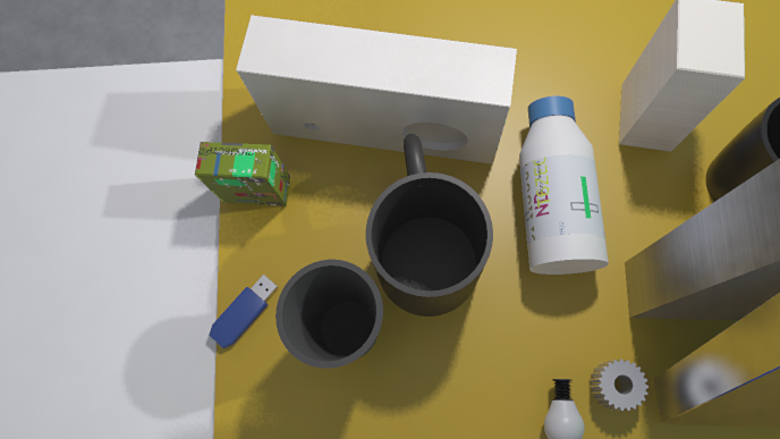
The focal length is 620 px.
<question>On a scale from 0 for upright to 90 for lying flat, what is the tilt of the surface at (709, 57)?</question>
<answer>approximately 90 degrees</answer>
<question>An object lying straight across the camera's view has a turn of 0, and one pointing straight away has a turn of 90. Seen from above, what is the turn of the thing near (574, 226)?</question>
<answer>approximately 89 degrees</answer>
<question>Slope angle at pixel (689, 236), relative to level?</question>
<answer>approximately 90 degrees</answer>
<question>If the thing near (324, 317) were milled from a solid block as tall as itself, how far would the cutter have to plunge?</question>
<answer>approximately 8 cm</answer>
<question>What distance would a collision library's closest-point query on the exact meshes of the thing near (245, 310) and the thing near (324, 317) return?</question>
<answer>approximately 3 cm</answer>
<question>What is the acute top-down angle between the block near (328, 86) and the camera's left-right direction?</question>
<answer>approximately 9 degrees</answer>
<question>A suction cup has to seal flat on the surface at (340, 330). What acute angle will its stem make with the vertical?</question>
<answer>approximately 0 degrees</answer>
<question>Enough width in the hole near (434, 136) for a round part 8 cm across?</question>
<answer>no</answer>
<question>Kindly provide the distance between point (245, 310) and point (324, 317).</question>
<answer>approximately 5 cm</answer>
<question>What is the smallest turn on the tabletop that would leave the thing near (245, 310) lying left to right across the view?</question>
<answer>approximately 50 degrees</answer>
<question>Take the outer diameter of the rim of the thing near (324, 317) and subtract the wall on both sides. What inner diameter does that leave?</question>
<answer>approximately 5 cm</answer>
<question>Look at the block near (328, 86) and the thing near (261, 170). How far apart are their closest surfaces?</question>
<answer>approximately 3 cm</answer>
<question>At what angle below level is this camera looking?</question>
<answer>approximately 74 degrees</answer>
